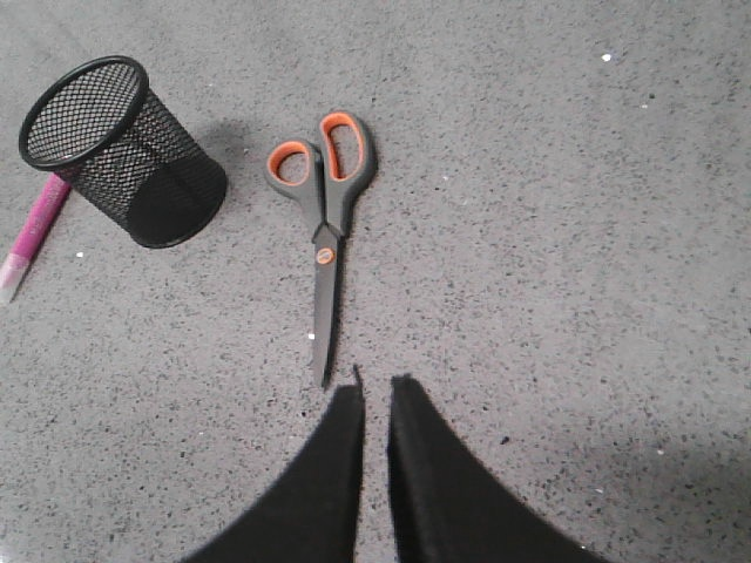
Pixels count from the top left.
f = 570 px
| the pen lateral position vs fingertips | left by 25.8 centimeters |
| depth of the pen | 46.0 centimeters |
